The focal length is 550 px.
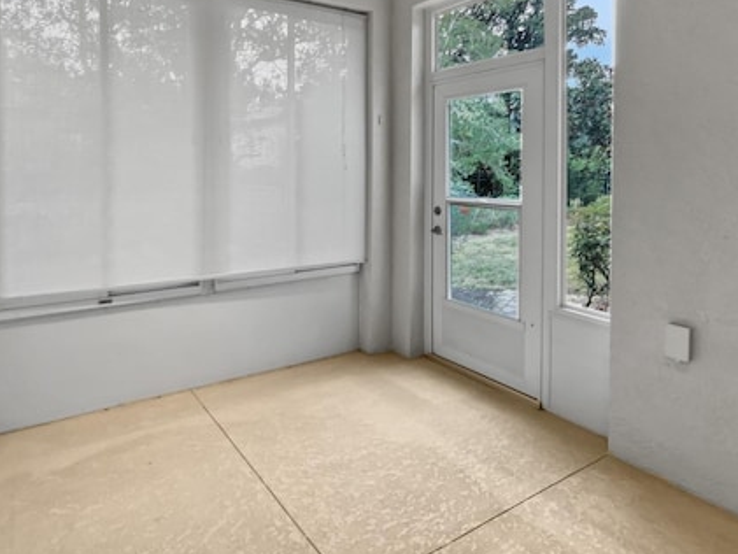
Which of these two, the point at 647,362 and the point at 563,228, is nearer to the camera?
the point at 647,362

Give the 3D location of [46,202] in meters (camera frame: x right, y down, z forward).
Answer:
(-1.60, -0.37, 2.61)

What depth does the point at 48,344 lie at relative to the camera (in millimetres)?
2749

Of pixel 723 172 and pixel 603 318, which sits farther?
pixel 603 318

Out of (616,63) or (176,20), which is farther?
(176,20)

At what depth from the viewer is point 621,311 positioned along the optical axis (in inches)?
98.7

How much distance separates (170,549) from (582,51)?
285 centimetres

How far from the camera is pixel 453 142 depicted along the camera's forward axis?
360 cm

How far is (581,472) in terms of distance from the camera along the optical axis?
2432 mm

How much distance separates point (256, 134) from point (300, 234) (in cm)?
68

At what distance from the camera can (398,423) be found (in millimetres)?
2872

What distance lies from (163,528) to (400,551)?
0.86 m

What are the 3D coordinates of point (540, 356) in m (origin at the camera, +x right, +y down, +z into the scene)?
(0.94, 0.44, 3.12)

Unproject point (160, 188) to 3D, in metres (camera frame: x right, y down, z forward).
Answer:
(-1.15, -0.49, 2.95)

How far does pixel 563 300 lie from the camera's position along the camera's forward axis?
9.89ft

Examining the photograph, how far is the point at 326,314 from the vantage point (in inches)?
150

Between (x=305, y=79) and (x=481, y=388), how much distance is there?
221cm

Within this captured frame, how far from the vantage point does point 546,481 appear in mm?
2351

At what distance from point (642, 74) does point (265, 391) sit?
8.14 feet

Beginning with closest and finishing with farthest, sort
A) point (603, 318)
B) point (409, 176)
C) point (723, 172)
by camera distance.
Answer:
point (723, 172), point (603, 318), point (409, 176)

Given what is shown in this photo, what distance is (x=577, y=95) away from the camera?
9.30 ft

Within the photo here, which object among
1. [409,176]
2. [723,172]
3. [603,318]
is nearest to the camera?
[723,172]

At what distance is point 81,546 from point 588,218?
8.66 ft
